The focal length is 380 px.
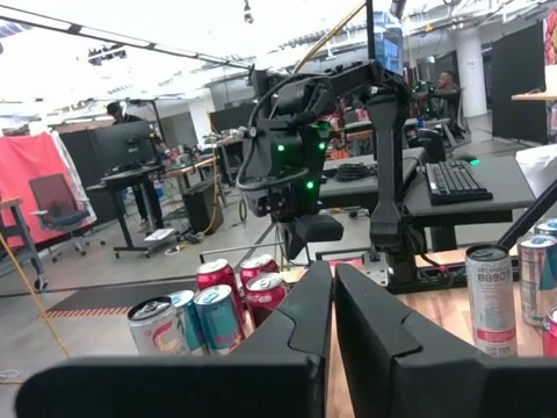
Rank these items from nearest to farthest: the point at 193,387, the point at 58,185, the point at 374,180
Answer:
the point at 193,387, the point at 374,180, the point at 58,185

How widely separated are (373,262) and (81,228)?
17.106ft

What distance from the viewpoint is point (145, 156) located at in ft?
14.216

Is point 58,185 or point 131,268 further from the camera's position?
point 58,185

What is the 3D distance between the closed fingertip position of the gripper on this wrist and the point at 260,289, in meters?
0.427

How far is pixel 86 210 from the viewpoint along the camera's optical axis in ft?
16.071

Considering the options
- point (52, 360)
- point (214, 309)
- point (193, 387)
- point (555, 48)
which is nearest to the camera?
point (193, 387)

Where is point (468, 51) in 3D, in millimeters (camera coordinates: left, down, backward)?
(-2506, -2078, -4823)

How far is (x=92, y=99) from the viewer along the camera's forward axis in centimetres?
535.0

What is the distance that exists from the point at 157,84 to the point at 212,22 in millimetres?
1164

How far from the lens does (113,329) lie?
9.215 ft

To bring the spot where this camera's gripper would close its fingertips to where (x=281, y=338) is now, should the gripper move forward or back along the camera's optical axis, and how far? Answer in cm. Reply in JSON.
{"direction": "back", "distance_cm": 4.7}

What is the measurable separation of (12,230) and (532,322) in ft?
15.808

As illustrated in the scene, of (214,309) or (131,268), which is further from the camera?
(131,268)

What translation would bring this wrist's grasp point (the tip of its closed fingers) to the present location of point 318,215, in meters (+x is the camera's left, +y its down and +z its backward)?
(-0.043, -0.011, -0.439)

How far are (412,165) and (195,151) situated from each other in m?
4.552

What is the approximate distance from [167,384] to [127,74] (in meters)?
6.039

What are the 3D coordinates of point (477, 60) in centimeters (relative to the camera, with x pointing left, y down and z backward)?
(-263.3, -195.8, -482.4)

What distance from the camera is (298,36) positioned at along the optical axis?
5158mm

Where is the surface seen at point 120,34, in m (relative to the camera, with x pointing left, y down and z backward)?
(1.708, -1.888, -4.144)

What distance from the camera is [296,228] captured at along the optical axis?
0.549 meters

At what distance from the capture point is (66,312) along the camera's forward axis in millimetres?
3275

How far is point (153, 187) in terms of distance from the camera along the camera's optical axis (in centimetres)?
448.7

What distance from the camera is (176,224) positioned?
4.921m

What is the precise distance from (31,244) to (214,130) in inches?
106.13

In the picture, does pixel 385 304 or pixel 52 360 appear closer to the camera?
pixel 385 304

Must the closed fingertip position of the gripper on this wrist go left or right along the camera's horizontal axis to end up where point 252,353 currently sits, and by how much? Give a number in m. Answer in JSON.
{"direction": "left", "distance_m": 0.020}
